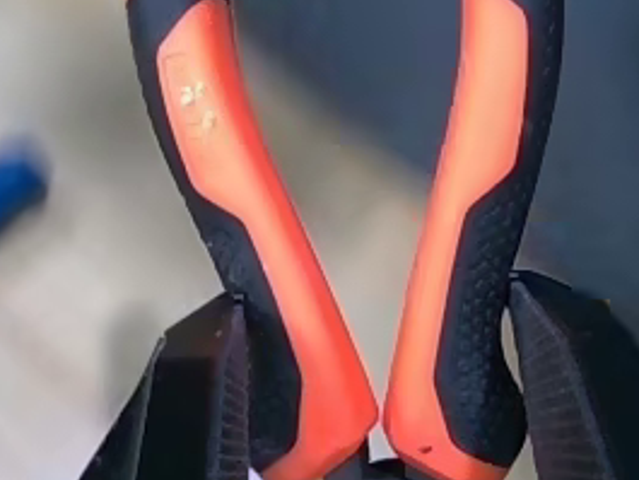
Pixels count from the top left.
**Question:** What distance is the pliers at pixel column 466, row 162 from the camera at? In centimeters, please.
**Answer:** 11.8 centimetres

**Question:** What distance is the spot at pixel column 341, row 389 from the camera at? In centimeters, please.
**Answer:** 12.0 centimetres

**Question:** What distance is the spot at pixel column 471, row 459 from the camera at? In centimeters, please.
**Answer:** 11.6 centimetres

